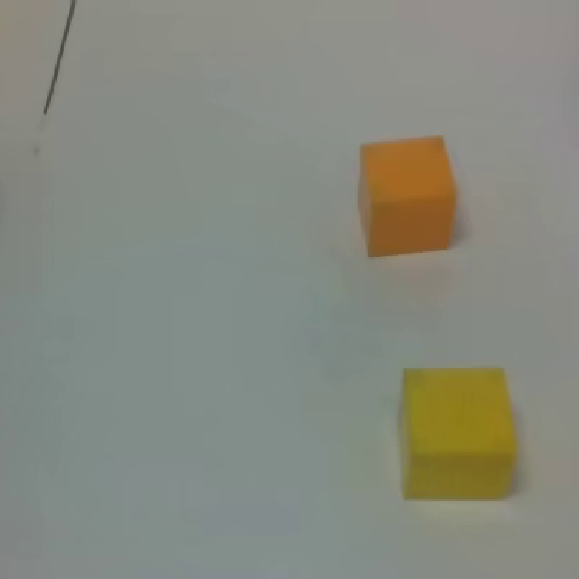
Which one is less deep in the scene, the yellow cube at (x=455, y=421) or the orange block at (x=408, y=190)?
Between the yellow cube at (x=455, y=421) and the orange block at (x=408, y=190), the one more in the foreground is the yellow cube.
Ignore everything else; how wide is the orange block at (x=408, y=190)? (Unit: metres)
Side to side, the width of the orange block at (x=408, y=190) is about 0.043 metres.
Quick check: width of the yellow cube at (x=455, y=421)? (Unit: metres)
The width of the yellow cube at (x=455, y=421) is 0.040 metres.
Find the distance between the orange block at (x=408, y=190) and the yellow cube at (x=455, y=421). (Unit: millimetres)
Taking depth into account, the orange block at (x=408, y=190) and the yellow cube at (x=455, y=421) are 126 millimetres apart.
